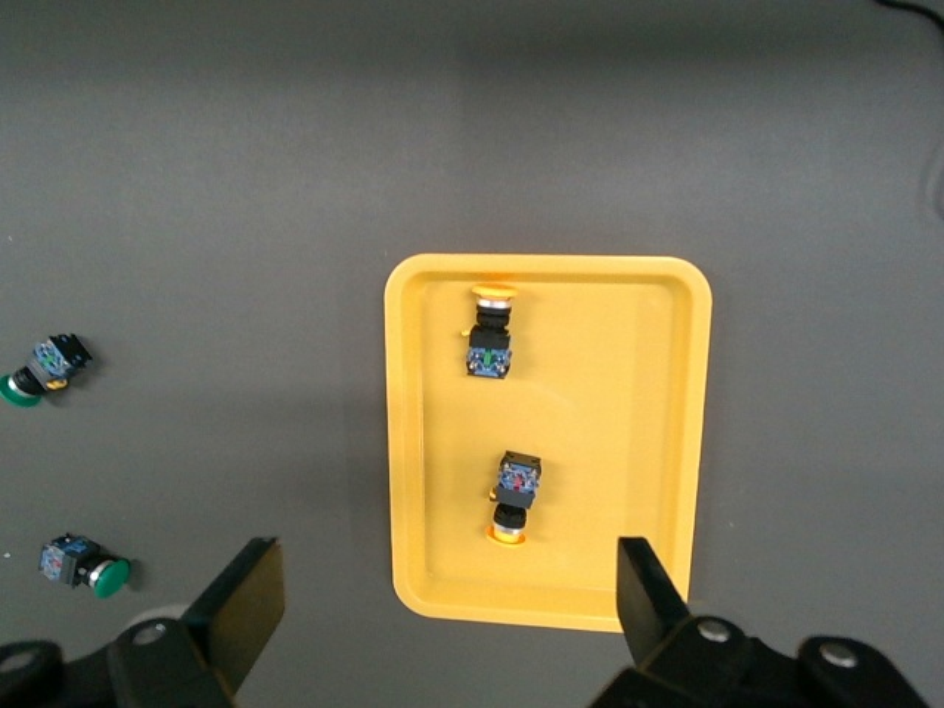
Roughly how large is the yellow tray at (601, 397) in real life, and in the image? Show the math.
Actual size ≈ 33.4 cm
Edges: (542, 625), (548, 256)
Size in the image = √((548 − 542)² + (625 − 256)²) = 369 px
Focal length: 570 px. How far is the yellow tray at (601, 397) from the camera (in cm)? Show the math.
Depth = focal length × actual size ÷ size in the image = 570 × 33.4 ÷ 369 = 51.6 cm
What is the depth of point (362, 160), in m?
0.49
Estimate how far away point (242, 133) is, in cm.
50.4
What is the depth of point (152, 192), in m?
0.53
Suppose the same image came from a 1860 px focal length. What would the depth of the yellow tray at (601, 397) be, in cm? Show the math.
Depth = focal length × actual size ÷ size in the image = 1860 × 33.4 ÷ 369 = 168.4 cm
